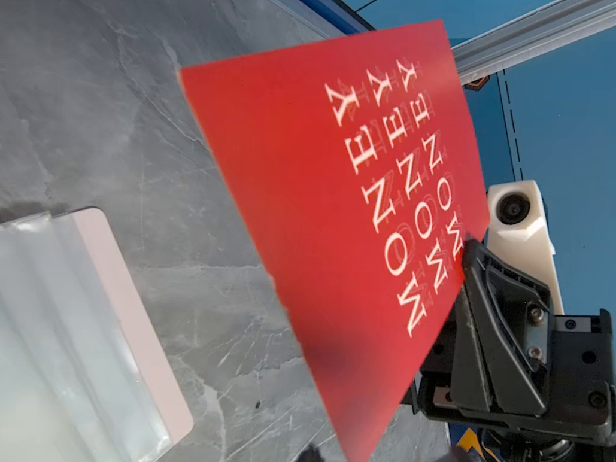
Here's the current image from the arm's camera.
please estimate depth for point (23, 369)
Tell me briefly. Point (23, 369) sits 0.218m from the camera.
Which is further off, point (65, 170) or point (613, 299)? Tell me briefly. Between point (65, 170) and point (613, 299), the greater distance from the camera belongs to point (613, 299).
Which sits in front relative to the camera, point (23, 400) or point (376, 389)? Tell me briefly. Of point (23, 400) and point (376, 389), the one in front from the camera's view is point (376, 389).
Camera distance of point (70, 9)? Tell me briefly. The range from the camera to point (70, 9) is 0.278m.
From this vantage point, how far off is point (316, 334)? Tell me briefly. In camera coordinates, point (316, 334) has a depth of 0.094m.
